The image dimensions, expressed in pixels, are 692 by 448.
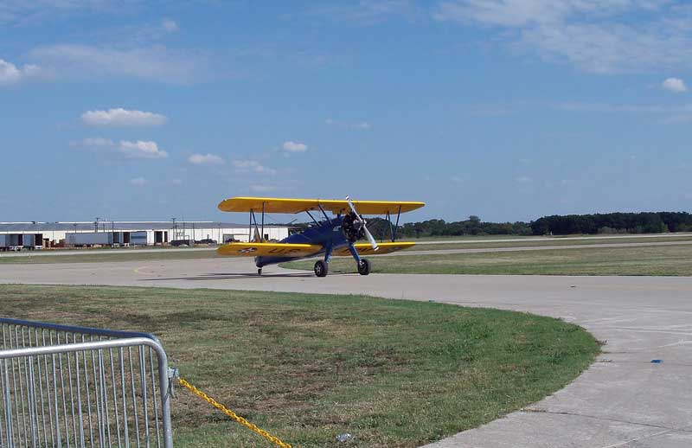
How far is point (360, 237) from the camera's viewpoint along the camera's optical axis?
104ft

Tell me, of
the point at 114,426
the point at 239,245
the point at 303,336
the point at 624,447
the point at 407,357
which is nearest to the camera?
the point at 624,447

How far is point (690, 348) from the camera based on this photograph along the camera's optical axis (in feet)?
33.6

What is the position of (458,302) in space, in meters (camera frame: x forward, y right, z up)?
(18.06, 2.64, -1.83)

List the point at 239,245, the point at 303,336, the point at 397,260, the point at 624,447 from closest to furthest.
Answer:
the point at 624,447
the point at 303,336
the point at 239,245
the point at 397,260

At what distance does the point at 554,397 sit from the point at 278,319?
7969mm

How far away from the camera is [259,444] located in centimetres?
621

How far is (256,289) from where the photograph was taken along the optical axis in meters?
24.1

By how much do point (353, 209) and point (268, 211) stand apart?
3756 mm

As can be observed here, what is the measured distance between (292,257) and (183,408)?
25.3 m

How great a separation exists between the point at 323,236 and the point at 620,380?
24428 mm

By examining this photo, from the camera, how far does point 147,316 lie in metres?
15.4

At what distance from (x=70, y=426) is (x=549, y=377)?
16.3ft

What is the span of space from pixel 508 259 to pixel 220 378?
3483 cm

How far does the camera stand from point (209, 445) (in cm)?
629

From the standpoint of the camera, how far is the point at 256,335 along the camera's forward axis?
12750mm

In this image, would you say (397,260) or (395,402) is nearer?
(395,402)

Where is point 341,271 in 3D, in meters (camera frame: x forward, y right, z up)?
(34.97, -0.22, -2.14)

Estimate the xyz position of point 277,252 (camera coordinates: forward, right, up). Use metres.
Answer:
(32.31, -2.88, -1.21)

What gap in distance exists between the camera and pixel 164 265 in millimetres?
45469

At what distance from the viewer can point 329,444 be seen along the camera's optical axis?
604cm

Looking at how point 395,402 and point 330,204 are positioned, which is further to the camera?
point 330,204

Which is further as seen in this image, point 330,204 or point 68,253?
point 68,253
